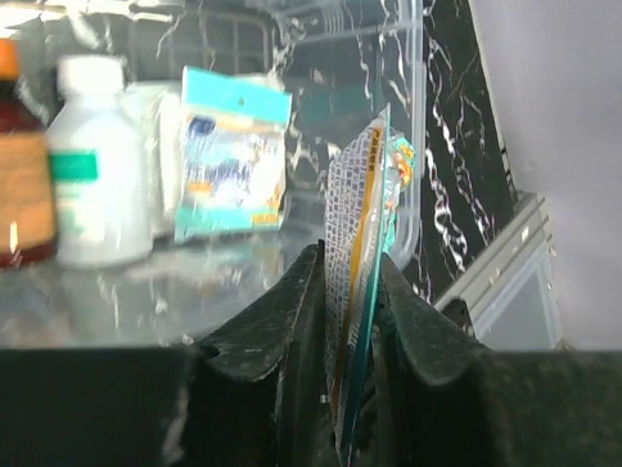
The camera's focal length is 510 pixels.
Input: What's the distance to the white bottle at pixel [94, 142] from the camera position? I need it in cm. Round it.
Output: Around 23 cm.
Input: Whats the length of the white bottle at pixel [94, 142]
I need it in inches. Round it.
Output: Around 4 in.
